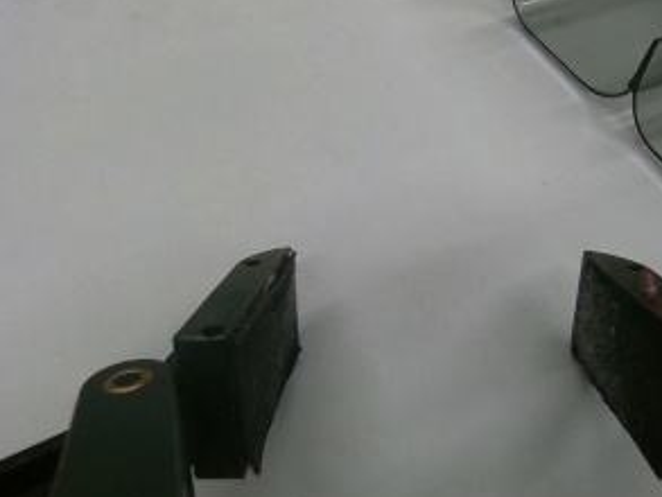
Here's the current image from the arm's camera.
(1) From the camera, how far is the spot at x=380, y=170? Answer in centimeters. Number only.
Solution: 13.3
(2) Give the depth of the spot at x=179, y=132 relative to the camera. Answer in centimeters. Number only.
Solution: 14.7
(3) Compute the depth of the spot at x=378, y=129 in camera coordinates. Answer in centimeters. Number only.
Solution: 14.1
